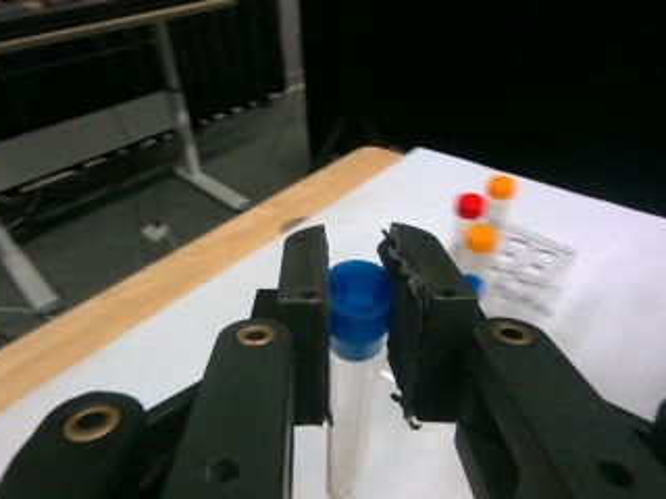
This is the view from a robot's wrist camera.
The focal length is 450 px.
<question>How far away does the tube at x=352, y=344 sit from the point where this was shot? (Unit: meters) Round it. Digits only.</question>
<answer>0.1</answer>
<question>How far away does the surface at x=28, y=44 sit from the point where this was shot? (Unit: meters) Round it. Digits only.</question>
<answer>1.1</answer>
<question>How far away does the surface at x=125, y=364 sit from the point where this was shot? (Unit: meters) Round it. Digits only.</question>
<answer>0.4</answer>
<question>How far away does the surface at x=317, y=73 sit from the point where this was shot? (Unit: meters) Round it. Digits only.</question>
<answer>1.5</answer>
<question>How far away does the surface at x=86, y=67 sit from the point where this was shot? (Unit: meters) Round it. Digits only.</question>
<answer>1.7</answer>
